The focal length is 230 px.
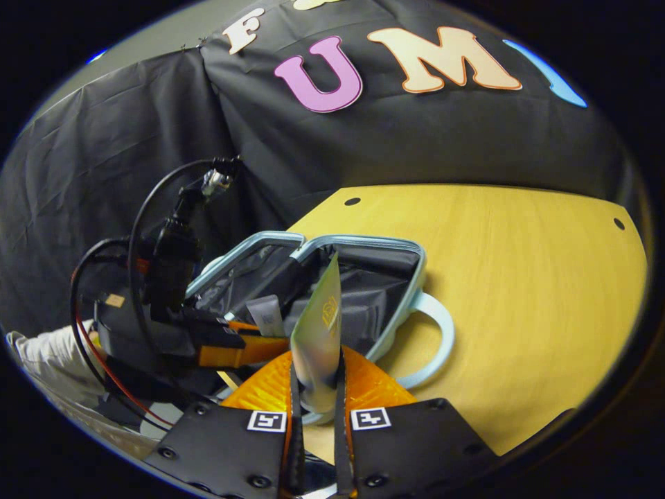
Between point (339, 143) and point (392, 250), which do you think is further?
point (339, 143)

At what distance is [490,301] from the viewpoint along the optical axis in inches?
10.81

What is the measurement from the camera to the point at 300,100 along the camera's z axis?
1.981ft

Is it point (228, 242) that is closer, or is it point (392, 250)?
point (392, 250)

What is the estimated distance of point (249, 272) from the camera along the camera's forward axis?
0.515 m

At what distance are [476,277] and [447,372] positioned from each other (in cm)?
19.1

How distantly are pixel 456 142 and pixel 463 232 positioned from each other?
0.318 metres

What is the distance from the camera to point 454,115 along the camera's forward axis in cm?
43.5

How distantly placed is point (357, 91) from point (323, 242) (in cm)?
53.4

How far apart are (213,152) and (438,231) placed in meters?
0.904

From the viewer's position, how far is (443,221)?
484mm

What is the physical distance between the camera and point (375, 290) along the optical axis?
37.0 centimetres

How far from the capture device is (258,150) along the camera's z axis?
32.84 inches

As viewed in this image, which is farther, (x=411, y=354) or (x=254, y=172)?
(x=254, y=172)

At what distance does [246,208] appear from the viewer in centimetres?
91.2

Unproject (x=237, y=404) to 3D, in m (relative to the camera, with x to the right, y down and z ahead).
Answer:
(-0.040, 0.077, 0.068)

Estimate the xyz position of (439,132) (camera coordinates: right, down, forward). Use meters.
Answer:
(0.311, -0.379, 0.497)

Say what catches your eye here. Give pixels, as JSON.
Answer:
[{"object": "larger tube", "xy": [317, 333]}]
